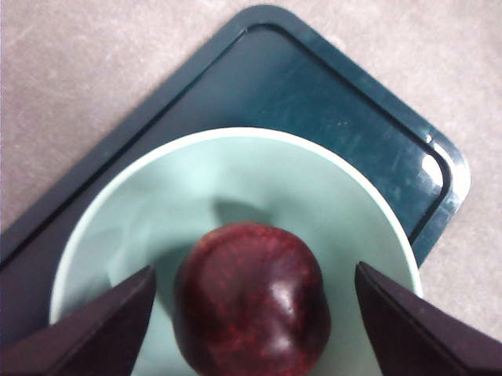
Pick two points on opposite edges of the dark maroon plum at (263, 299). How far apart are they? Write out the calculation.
Actual size: about 5.3 cm
Edges: (176, 299), (325, 299)
Apparent size = 325 - 176 = 149 px
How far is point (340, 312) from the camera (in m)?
0.157
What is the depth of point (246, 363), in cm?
11.0
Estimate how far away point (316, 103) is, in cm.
20.2
